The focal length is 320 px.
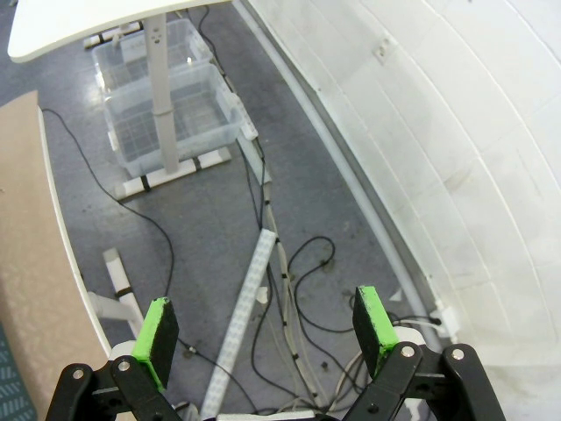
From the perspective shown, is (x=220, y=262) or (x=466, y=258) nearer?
(x=466, y=258)

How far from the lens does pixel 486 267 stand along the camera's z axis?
935mm

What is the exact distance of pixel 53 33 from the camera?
36.9cm

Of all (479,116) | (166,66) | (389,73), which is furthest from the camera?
(389,73)

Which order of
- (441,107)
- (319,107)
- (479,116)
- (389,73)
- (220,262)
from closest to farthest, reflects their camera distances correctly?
(479,116) → (441,107) → (389,73) → (220,262) → (319,107)

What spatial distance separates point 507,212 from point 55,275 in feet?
3.503

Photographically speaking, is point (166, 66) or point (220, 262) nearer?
point (166, 66)

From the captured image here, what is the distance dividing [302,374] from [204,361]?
1.230ft

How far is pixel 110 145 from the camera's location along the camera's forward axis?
125.2cm

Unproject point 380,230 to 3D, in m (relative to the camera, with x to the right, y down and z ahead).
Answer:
(0.443, 0.043, 1.363)

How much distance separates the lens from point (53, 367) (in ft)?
0.806

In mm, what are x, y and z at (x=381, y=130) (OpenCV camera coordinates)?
(398, -354, 1181)

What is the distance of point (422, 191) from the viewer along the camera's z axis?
1.117 meters

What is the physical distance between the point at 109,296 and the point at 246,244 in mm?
580

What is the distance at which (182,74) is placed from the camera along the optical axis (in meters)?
1.289

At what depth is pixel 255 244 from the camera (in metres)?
1.253

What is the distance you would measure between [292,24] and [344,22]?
1.326ft

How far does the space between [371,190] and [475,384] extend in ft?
4.428

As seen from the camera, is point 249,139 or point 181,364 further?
point 249,139

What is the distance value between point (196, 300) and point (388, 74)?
108.4cm

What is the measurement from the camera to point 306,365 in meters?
1.141

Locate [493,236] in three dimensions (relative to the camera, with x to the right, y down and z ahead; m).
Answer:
(0.693, 0.052, 0.875)

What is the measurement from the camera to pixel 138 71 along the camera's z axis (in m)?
1.373
